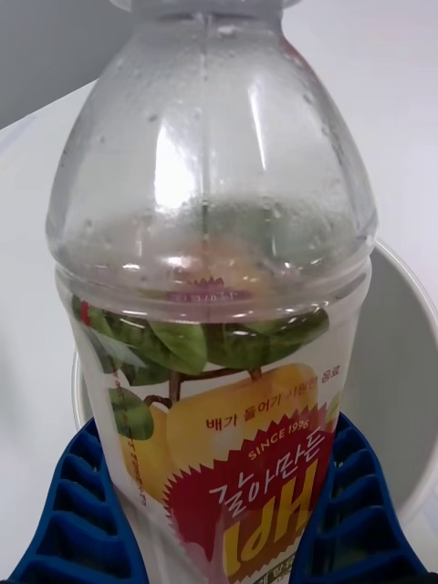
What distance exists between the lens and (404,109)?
0.525 meters

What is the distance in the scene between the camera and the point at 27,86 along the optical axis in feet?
2.184

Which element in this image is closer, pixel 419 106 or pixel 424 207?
pixel 424 207

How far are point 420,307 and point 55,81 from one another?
76.9 centimetres

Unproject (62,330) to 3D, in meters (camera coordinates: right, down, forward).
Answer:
(-0.199, 0.047, 0.466)

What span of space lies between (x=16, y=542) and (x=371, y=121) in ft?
2.290

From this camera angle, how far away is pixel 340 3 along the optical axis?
0.625 metres

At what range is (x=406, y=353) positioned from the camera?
21.5 cm

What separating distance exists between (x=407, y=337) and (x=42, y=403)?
0.405m

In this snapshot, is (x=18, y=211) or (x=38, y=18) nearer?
(x=18, y=211)

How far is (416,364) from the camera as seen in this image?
0.206m

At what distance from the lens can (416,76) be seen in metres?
0.546

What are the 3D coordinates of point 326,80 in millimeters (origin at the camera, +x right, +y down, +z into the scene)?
(177, -341, 564)

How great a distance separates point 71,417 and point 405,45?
0.744m

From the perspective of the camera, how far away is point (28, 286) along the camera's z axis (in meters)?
0.494

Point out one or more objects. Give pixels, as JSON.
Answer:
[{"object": "bottle", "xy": [214, 301]}]

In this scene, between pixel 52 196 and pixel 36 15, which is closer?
pixel 52 196

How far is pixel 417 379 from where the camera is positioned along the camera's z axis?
8.05 inches
